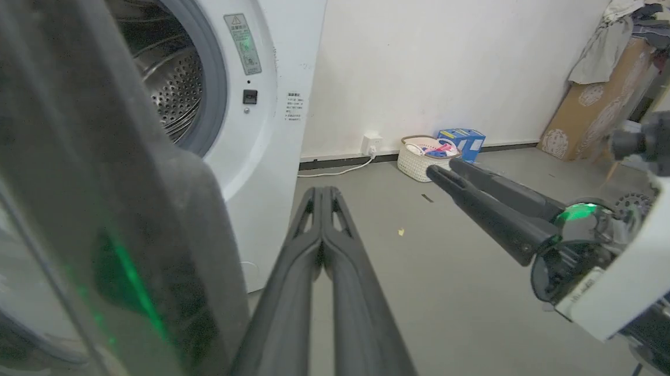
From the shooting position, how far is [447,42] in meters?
1.20

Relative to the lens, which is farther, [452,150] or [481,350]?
[452,150]

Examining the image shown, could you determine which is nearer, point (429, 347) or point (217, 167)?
point (217, 167)

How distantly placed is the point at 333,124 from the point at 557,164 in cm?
167.3

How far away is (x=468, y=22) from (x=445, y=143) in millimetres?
568

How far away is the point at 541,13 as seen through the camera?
132.3 cm

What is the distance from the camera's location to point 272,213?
0.55m

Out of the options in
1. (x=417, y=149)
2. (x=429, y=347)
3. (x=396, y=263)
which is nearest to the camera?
(x=429, y=347)

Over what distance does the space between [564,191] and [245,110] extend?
177.0 cm

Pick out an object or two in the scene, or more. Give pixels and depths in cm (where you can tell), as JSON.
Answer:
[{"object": "door", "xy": [76, 209]}, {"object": "blue box", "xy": [461, 140], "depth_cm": 149.2}]

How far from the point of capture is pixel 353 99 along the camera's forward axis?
3.815 ft

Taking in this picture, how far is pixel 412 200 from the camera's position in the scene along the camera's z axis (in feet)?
4.05

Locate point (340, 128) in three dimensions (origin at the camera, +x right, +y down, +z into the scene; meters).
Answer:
(0.022, -0.251, 1.210)

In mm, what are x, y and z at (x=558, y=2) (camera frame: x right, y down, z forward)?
(1097, -912, 1329)

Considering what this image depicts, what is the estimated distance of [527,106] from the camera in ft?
5.70

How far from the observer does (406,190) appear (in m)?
1.30

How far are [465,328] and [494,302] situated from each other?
0.531ft

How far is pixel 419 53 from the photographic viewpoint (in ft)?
3.87
